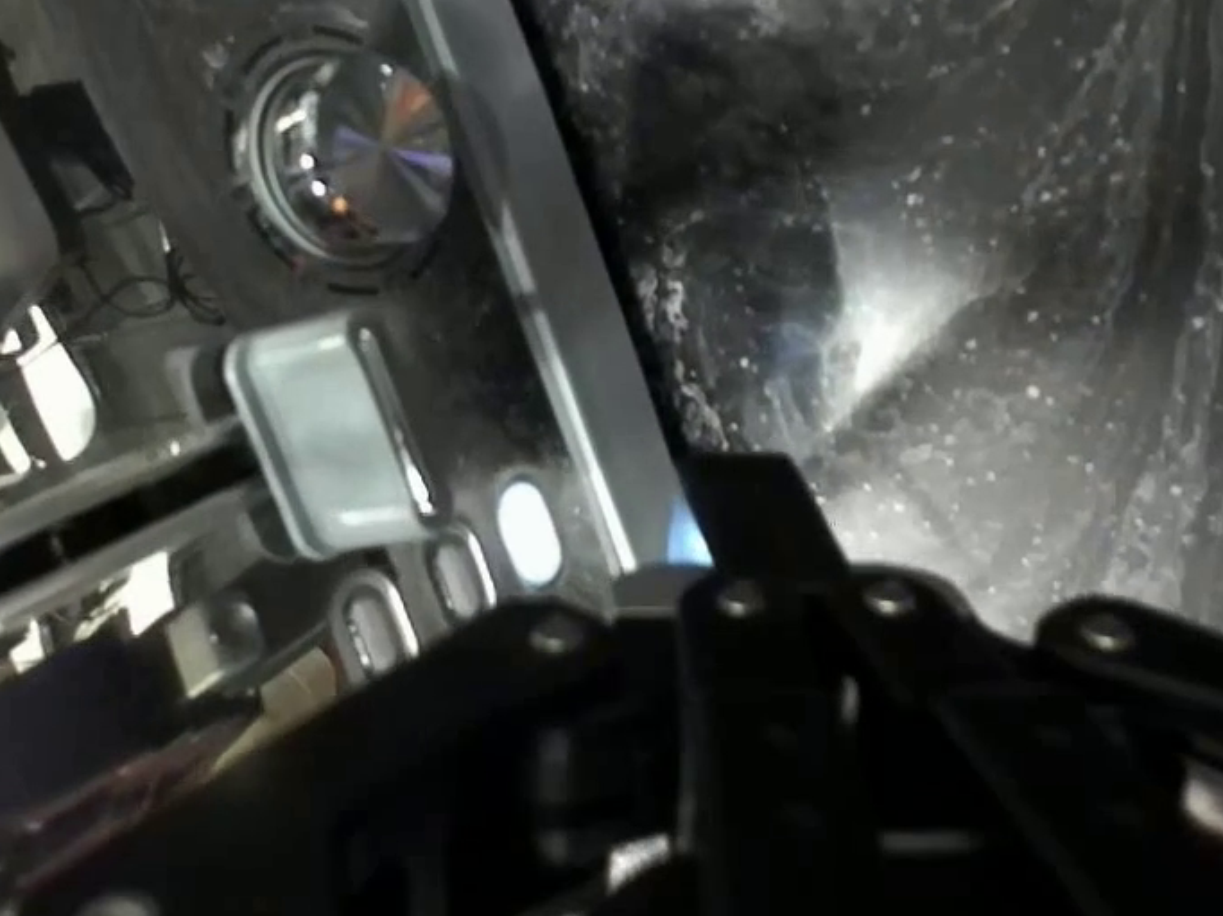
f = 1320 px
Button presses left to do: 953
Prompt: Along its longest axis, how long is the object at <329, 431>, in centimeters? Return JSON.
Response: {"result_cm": 3.0}

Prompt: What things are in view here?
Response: A black gripper, a round shiny knob, a pale square part, oval buttons, a metal edge and a dark speckled surface.

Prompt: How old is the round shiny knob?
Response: Can't tell from the photo.

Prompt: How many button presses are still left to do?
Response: 953 button presses

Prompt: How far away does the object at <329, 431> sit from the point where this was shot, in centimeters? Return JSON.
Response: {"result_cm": 16.5}

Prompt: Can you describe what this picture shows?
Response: A black gripper is held over a shiny metallic appliance with a round knob, a pale square part and oval buttons, next to a dark, speckled, reflective surface.

